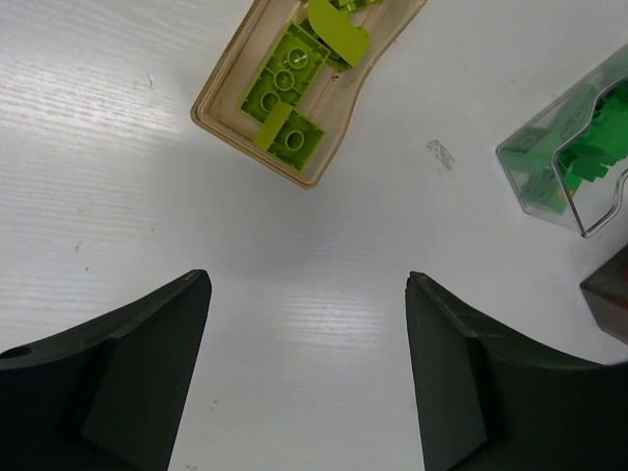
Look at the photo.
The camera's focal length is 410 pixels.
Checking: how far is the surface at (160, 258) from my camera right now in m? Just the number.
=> 0.292
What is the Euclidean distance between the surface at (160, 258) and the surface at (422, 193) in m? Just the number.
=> 0.209
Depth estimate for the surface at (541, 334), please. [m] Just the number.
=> 0.413
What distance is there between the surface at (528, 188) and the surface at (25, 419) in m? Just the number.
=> 0.354
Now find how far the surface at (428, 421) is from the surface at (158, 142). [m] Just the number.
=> 0.237
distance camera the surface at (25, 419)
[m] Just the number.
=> 0.061
